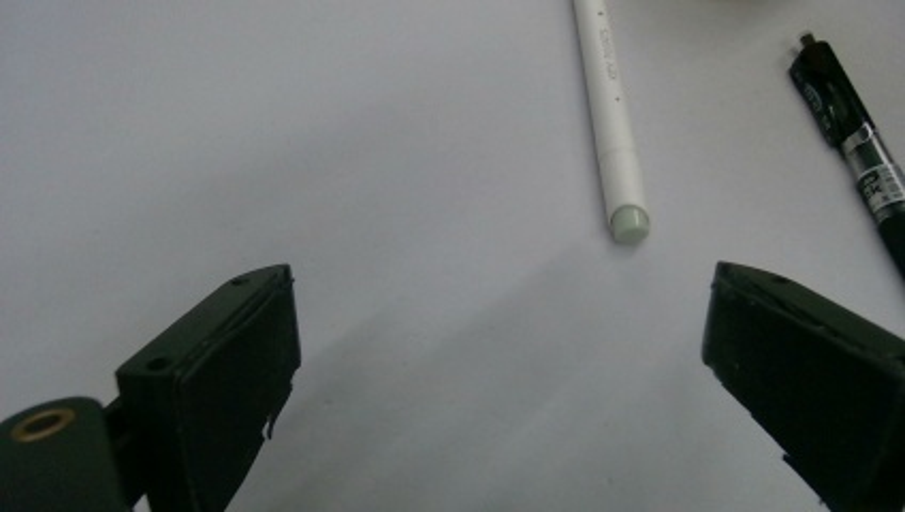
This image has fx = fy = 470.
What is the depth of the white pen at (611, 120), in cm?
15.7
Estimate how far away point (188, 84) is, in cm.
16.0
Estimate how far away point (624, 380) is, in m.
0.127
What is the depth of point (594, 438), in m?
0.119
